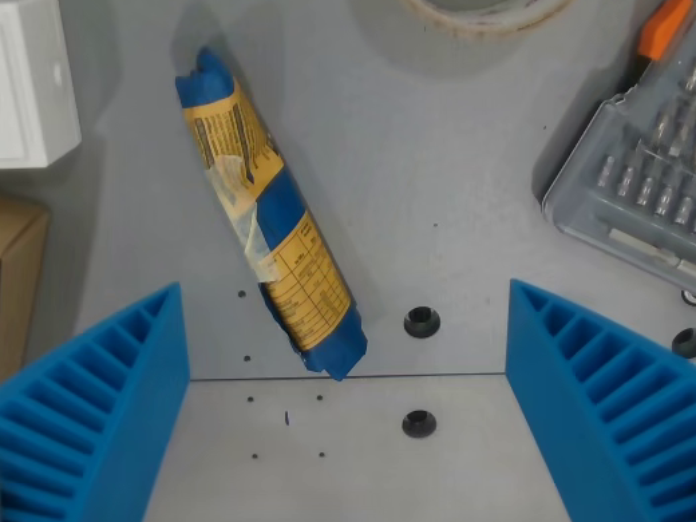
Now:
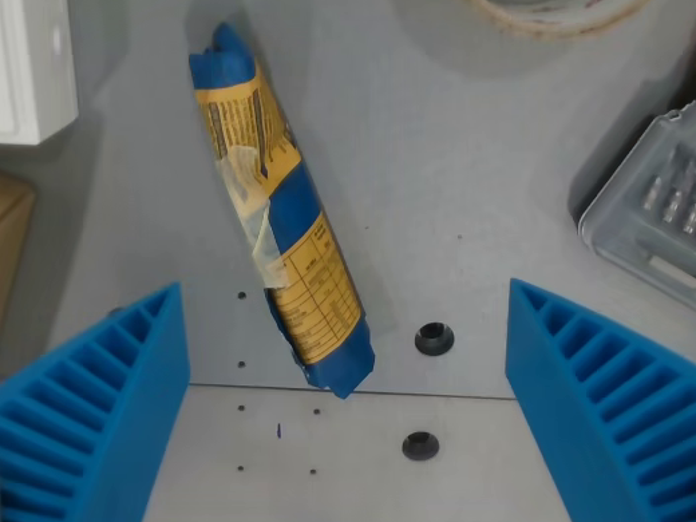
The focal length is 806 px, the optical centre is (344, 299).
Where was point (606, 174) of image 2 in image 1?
[565, 158]
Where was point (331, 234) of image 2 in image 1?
[316, 231]
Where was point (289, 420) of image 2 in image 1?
[294, 408]
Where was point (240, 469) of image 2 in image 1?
[250, 457]
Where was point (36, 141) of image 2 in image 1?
[45, 164]
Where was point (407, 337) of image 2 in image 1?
[396, 322]
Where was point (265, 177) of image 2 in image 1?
[251, 182]
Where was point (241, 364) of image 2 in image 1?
[247, 358]
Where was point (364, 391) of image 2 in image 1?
[362, 376]
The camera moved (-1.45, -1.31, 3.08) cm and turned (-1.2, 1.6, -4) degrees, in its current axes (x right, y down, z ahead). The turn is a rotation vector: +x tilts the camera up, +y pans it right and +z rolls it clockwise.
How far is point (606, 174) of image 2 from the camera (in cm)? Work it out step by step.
In image 1: (565, 158)
Lens distortion: small
With the camera's turn undone = (565, 158) rotated by (1.2, -1.6, 4) degrees = (552, 157)
Disparity in x = 552 - 606 = -54 px
Pixels from centre = 552 - 344 = 208 px
Depth = (focal length * move right - pixels from centre * move ahead) / disparity = (806 * (-1.45) - 208 * 3.08) / (-54) = (-1168.7 - 640.64) / (-54) = -1809.34 / (-54) = 33.5 cm
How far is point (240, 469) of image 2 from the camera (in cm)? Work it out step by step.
In image 1: (250, 457)
Lens distortion: small
With the camera's turn undone = (250, 457) rotated by (1.2, -1.6, 4) degrees = (217, 432)
Disparity in y = 432 - 469 = -37 px
Pixels from centre = 432 - 299 = 133 px
Depth = (focal length * move down - pixels from centre * move ahead) / disparity = (806 * (-1.31) - 133 * 3.08) / (-37) = (-1055.86 - 409.64) / (-37) = -1465.5 / (-37) = 39.6 cm
